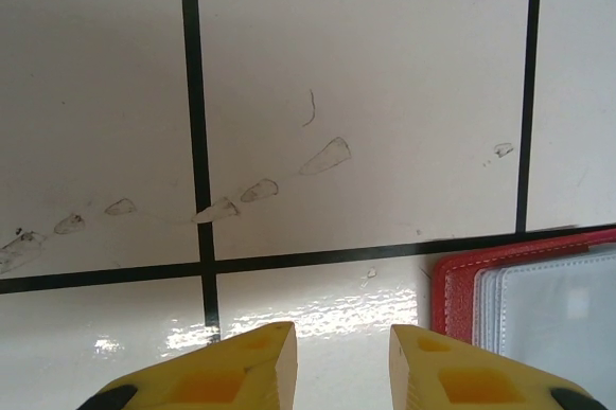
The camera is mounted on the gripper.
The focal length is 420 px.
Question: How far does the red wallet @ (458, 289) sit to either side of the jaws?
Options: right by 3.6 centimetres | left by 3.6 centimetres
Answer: right by 3.6 centimetres

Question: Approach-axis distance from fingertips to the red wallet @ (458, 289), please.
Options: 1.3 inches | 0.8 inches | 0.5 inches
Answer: 1.3 inches

